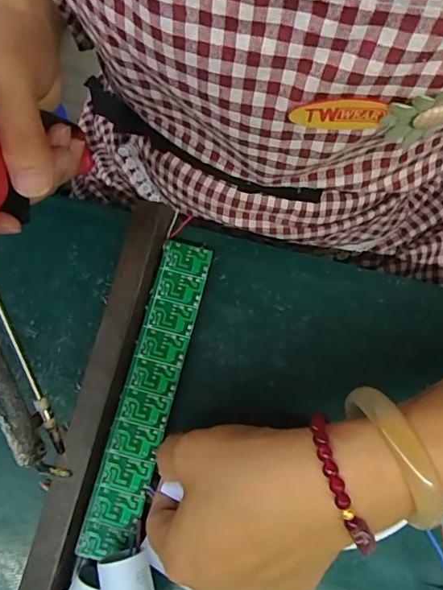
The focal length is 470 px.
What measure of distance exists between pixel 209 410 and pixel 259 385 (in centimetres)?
3.5

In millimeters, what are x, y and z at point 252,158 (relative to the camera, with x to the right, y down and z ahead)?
(16, -71, 248)

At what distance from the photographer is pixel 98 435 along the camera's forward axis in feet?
0.875

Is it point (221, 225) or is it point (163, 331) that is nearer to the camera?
point (163, 331)

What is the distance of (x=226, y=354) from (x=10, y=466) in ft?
0.483

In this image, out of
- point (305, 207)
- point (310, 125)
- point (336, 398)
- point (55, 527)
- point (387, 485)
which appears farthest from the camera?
point (305, 207)

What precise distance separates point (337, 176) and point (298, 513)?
0.180 metres

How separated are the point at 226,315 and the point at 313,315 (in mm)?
56

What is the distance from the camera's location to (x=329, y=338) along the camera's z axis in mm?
299

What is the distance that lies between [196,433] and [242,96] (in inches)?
5.99

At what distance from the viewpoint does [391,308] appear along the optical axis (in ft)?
0.993

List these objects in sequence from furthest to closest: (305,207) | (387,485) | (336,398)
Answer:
(305,207)
(336,398)
(387,485)

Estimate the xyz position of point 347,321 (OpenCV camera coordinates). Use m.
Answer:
(0.081, 0.017, 0.302)

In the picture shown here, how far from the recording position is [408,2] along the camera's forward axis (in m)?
0.152

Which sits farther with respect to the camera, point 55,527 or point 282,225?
point 282,225

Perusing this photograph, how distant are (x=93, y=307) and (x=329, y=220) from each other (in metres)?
0.182

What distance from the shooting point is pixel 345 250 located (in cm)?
38.6

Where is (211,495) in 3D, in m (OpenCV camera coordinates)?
(-0.004, 0.084, 0.194)

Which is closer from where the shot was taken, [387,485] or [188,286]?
[387,485]

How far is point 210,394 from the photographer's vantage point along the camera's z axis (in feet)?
0.954

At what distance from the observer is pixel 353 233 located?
36.3cm

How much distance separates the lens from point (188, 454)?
0.211 meters

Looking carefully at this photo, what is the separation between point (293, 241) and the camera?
356 millimetres
